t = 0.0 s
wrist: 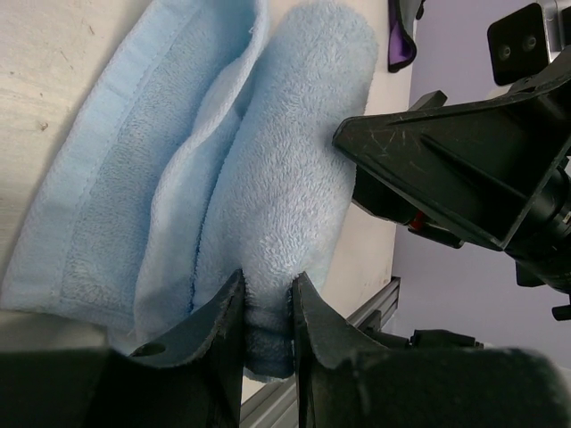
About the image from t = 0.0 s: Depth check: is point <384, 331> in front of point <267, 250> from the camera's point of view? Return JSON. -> {"answer": false}
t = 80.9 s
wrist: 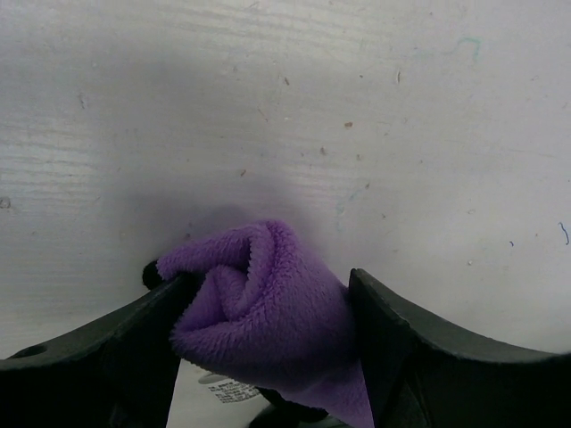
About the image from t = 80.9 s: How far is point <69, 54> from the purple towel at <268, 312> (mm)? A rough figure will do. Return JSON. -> {"answer_mm": 105}
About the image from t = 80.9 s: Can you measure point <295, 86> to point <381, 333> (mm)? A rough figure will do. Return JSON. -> {"answer_mm": 96}
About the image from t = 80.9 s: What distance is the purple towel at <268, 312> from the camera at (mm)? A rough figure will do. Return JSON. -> {"answer_mm": 109}
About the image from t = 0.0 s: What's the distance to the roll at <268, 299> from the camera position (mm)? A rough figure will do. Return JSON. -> {"answer_mm": 131}
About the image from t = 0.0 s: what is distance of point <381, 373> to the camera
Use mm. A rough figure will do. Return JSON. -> {"answer_mm": 33}
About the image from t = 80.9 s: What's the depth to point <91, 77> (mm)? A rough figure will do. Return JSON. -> {"answer_mm": 115}
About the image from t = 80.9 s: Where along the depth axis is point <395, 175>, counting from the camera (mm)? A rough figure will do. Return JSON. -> {"answer_mm": 168}
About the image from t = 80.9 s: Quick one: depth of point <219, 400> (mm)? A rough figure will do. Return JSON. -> {"answer_mm": 193}
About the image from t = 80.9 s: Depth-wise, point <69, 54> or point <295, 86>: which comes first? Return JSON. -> {"answer": "point <69, 54>"}
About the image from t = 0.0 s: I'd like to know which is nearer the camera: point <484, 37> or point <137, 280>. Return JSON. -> {"answer": "point <137, 280>"}
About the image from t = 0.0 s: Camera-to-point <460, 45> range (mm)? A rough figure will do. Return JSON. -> {"answer_mm": 690}
